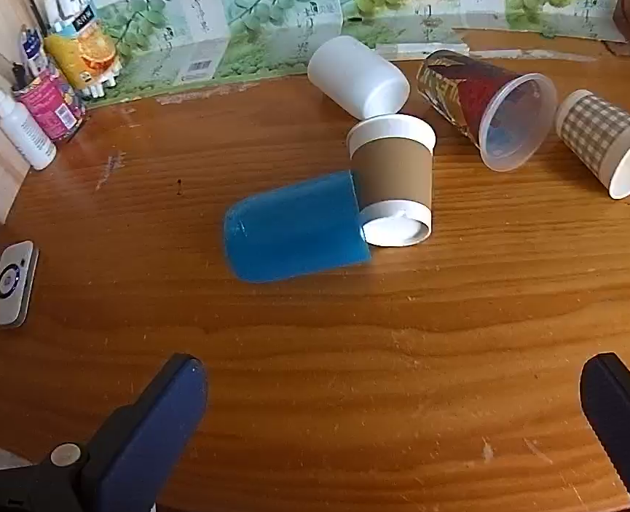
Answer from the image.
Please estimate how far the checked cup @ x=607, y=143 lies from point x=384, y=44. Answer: The Euclidean distance from the checked cup @ x=607, y=143 to point x=384, y=44 measures 28.9 centimetres.
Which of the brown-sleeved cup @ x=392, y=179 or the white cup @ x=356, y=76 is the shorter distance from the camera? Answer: When the brown-sleeved cup @ x=392, y=179 and the white cup @ x=356, y=76 are compared by distance to the camera, the closer is the brown-sleeved cup.
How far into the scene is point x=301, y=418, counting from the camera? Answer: Point x=301, y=418 lies at roughly 29.9 centimetres from the camera.
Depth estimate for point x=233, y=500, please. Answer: Point x=233, y=500 is at a depth of 27.8 centimetres.
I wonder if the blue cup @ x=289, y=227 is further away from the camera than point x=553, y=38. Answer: No
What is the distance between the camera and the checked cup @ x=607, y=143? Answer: Along the camera's viewing axis, the checked cup @ x=607, y=143 is 29.0 centimetres out.
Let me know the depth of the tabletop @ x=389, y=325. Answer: The range from the camera to the tabletop @ x=389, y=325 is 31.8 centimetres.
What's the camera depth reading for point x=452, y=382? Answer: Measured from the camera, point x=452, y=382 is 28.7 centimetres away.
